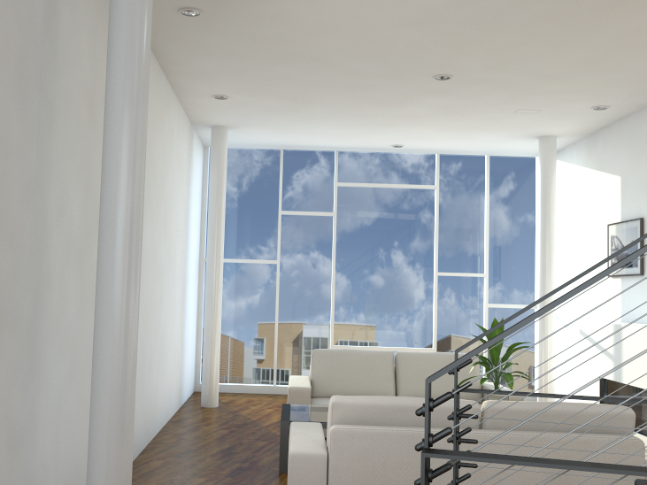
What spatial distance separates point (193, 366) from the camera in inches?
292

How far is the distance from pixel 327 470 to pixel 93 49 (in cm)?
200

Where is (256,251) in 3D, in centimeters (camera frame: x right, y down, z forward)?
(-67, 9, 774)

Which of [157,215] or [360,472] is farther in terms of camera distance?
[157,215]

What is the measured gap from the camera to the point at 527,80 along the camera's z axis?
16.9ft

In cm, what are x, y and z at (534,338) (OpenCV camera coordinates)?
(206, 94, 784)

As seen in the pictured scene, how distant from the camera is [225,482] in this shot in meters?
4.05

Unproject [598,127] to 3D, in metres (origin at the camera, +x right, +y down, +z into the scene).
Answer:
(2.24, -0.94, 6.53)

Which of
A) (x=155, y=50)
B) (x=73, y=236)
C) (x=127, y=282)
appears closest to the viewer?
(x=127, y=282)

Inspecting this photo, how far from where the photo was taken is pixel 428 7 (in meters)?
3.87

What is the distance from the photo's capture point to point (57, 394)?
2.87m

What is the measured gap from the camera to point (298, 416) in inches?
177

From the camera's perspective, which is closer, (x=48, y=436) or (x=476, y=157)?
(x=48, y=436)

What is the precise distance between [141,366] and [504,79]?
2.92 meters

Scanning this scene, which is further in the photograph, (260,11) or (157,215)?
(157,215)

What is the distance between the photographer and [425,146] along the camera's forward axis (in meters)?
7.49

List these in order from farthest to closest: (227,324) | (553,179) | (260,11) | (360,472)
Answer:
(227,324) → (553,179) → (260,11) → (360,472)

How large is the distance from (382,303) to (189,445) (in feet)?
10.6

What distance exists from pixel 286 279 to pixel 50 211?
16.7 ft

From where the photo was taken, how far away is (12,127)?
2.30 meters

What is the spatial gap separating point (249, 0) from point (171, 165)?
2.02m

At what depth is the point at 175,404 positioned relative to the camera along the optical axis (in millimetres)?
6224

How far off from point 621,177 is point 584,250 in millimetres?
900
